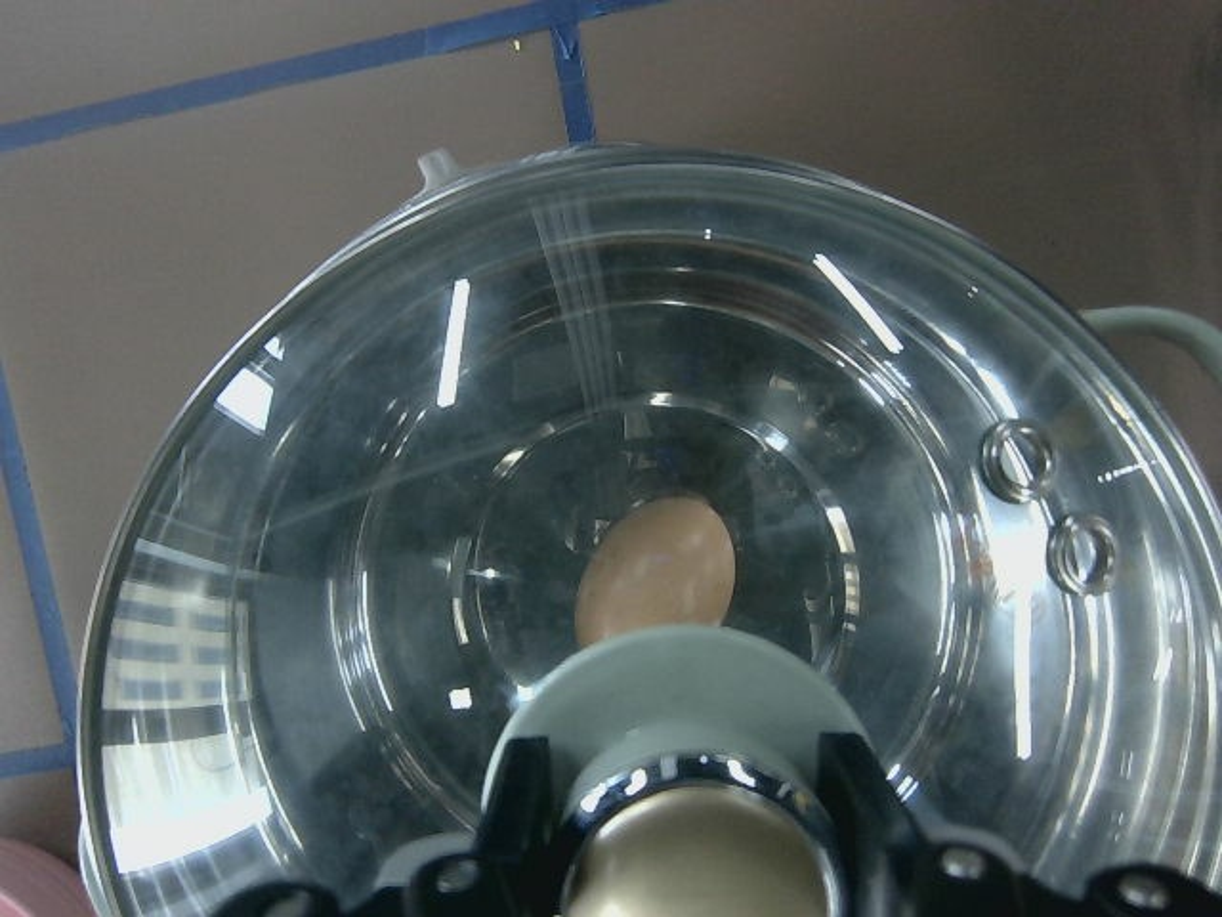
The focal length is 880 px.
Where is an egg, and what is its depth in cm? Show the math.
Location: (659, 568)
Edge pixels: (581, 578), (733, 554)
Size in the image = sqrt((733 - 581)**2 + (578 - 554)**2) = 154 px
Actual size ~ 4.9 cm
Depth = focal length * actual size / size in the image = 880 * 4.9 / 154 = 28.0 cm
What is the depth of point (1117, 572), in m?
0.204
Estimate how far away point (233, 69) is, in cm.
32.2
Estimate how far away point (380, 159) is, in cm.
32.3
